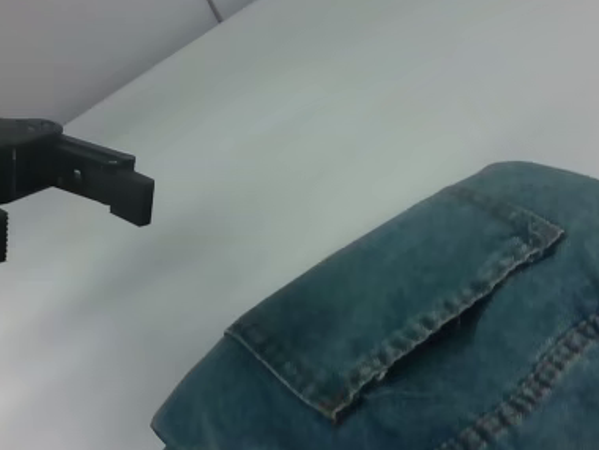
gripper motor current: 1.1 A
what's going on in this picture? a black gripper is at the left edge, over a pale surface with a folded or bunched piece of blue denim on it.
In this image, is the shorts near x=492, y=376 over 700 mm away from the camera? (Y/N) N
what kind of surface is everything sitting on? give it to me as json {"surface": "plain, smooth, whitish-grey flat surface"}
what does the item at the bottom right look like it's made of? it looks like it's made of denim.
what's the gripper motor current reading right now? 1.1 A
